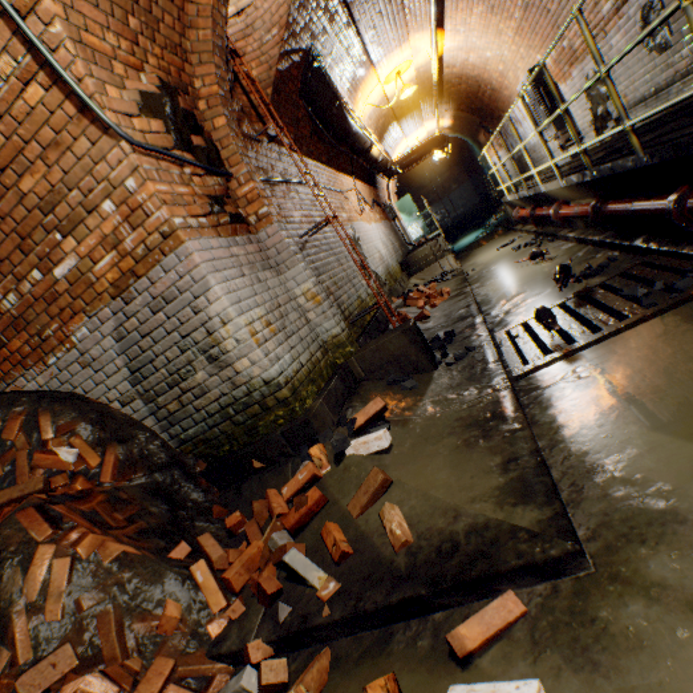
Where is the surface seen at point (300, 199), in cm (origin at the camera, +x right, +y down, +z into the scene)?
(-68, -212, 636)

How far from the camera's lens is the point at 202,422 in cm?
357

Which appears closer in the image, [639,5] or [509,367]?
[509,367]

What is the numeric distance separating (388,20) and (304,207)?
4078 mm

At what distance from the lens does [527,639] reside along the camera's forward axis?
1489mm

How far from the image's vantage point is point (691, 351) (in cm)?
255

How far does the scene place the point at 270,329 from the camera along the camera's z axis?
359 centimetres

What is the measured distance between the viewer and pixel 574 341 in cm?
355

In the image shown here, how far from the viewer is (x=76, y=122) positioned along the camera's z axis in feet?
9.60

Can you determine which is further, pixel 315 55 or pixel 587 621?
pixel 315 55

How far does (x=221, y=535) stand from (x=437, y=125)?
16712 mm

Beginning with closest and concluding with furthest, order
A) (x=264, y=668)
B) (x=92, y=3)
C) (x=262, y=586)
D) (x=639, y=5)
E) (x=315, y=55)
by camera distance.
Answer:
(x=264, y=668) < (x=262, y=586) < (x=92, y=3) < (x=639, y=5) < (x=315, y=55)

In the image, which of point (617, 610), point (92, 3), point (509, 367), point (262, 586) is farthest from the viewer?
point (509, 367)

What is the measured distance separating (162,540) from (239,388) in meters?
1.23

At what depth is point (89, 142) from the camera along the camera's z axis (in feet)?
9.76

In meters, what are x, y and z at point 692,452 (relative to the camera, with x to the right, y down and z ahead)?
(1.51, 0.47, 1.87)

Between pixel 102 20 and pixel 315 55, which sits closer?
pixel 102 20

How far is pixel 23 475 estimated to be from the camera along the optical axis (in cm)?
322

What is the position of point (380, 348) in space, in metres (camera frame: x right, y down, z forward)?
(0.34, 0.04, 4.38)

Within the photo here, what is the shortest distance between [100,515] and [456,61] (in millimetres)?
12446

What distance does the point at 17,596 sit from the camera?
7.07 feet

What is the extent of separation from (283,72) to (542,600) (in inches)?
266

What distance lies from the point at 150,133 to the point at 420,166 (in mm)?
24835
